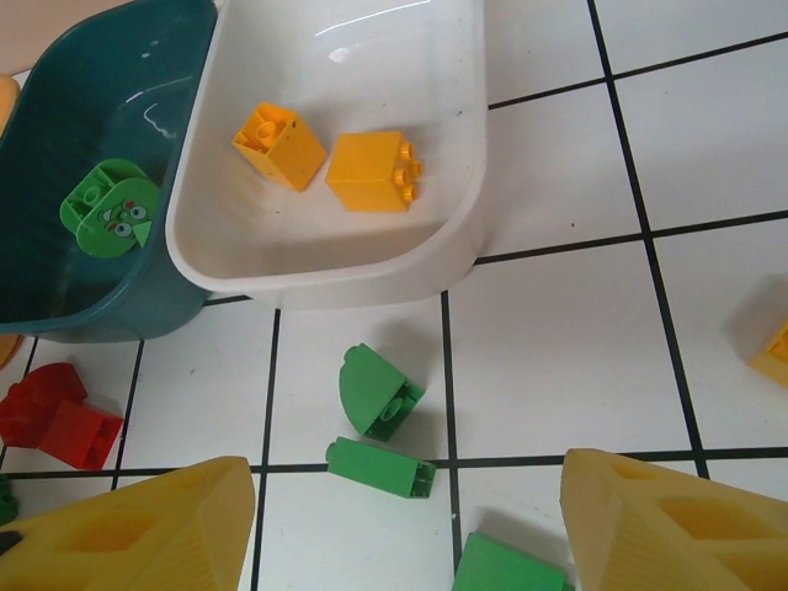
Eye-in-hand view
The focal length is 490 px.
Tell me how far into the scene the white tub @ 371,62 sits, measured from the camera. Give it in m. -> 0.330 m
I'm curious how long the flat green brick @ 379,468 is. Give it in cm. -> 4.9 cm
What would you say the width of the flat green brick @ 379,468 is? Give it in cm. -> 1.6 cm
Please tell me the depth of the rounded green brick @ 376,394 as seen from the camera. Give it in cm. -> 21.3 cm
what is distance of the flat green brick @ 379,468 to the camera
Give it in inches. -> 7.9 in
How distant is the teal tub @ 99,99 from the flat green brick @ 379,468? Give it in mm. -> 375 mm
